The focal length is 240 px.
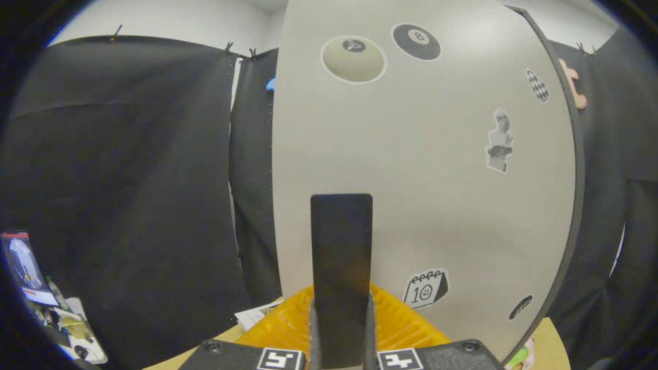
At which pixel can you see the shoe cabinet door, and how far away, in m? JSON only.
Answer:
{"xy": [420, 170], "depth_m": 0.178}

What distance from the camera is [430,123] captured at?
0.177 m

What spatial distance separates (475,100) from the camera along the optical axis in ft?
0.590

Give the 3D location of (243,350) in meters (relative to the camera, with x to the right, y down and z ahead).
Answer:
(-0.036, 0.076, 0.066)

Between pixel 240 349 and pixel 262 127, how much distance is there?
1.108 meters

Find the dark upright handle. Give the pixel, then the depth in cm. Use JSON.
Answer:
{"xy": [342, 272], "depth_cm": 12.4}

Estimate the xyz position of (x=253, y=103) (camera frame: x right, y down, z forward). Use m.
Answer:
(-0.381, -0.477, 1.079)

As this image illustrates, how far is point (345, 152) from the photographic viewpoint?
0.171m

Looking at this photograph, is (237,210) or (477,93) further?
(237,210)

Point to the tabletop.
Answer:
(547, 360)

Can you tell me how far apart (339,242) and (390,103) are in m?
0.129

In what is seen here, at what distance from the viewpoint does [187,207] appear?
898 millimetres

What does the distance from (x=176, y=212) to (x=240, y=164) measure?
41.0 cm

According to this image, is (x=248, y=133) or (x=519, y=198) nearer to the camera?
(x=519, y=198)

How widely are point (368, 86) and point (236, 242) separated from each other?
3.719 feet

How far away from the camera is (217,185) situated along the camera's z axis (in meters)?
1.028

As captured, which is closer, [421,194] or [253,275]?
[421,194]

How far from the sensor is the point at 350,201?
0.127 m

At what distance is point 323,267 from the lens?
0.402 ft

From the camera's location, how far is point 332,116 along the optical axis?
169 mm
